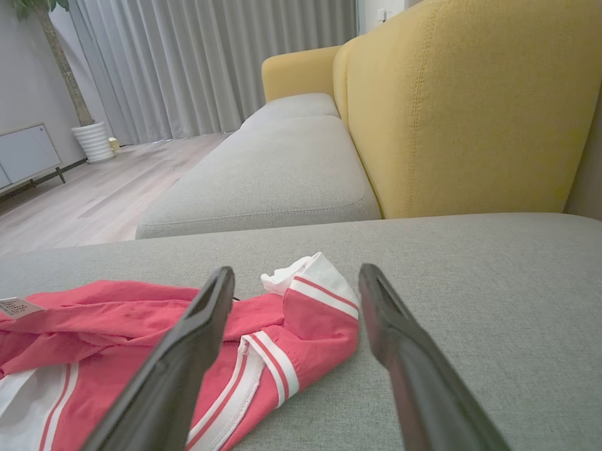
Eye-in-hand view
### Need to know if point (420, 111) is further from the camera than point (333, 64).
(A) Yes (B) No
(B)

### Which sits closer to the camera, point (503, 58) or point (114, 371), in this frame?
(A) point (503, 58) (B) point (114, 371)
(B)

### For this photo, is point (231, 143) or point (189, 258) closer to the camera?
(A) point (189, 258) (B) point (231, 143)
(A)

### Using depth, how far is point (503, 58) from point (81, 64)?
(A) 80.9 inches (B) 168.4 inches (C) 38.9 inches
(B)

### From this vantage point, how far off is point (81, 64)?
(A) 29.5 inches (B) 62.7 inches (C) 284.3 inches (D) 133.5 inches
(D)

